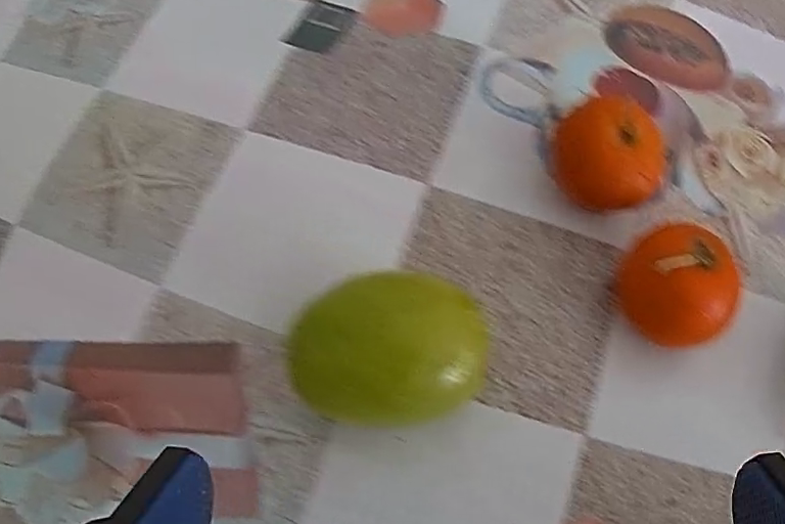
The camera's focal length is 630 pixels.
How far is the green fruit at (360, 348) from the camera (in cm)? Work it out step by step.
Real size ≈ 4.9 cm
Opposite edges: (284, 348), (489, 348)
Size in the image = 489 - 284 = 205 px
Distance = focal length · real size / size in the image = 630 · 4.9 / 205 = 15.1 cm
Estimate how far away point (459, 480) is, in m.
0.16
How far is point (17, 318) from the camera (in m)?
0.16
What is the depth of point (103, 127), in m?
0.20
